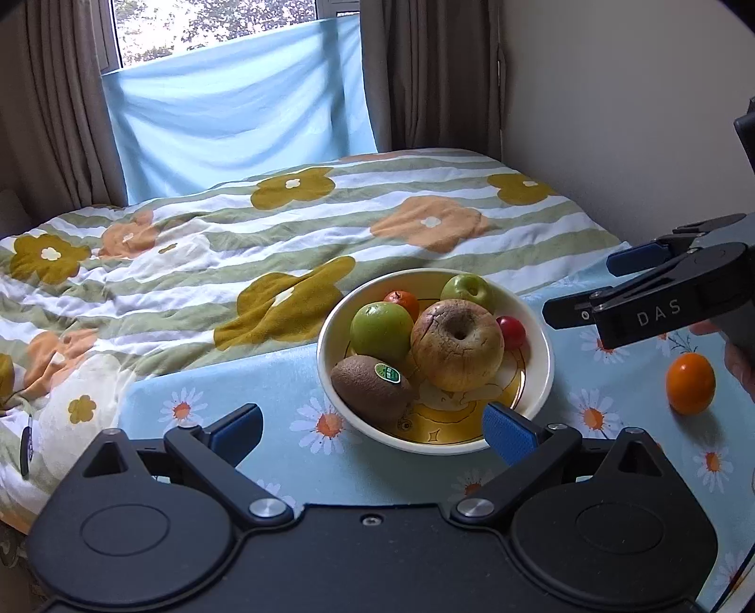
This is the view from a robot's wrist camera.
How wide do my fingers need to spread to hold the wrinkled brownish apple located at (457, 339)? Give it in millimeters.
69 millimeters
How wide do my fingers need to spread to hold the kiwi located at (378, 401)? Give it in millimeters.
42 millimeters
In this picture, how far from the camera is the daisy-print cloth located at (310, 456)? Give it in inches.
10.0 inches
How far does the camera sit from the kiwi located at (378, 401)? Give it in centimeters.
24.2 centimeters
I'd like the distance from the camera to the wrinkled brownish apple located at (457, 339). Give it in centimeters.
25.3 centimeters
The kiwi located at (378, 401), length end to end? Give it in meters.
0.060 meters
